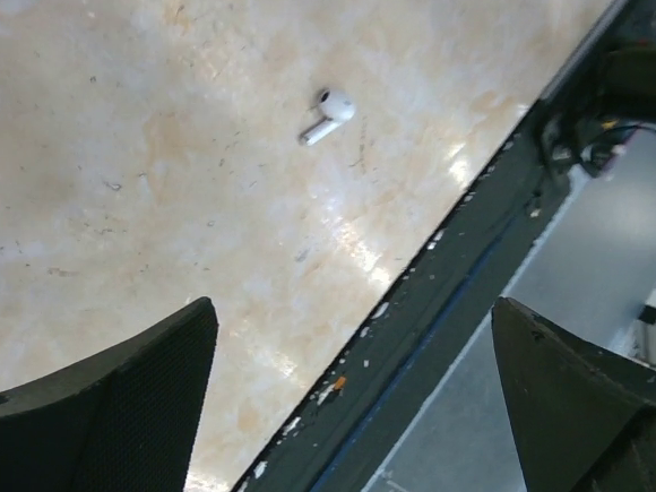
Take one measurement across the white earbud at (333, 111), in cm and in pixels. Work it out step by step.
Real span ≈ 2.5 cm
Edges: (322, 138), (342, 91)
Span in pixels = sqrt((342 - 322)^2 + (138 - 91)^2) = 51 px
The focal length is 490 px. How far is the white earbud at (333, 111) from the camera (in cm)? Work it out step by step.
Distance from the camera = focal length * real span / span in pixels = 490 * 2.5 / 51 = 24.0 cm
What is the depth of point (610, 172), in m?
0.49
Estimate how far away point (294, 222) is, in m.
0.26
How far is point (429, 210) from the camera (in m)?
0.33
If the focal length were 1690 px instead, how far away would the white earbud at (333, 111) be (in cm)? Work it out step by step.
Distance from the camera = focal length * real span / span in pixels = 1690 * 2.5 / 51 = 82.8 cm
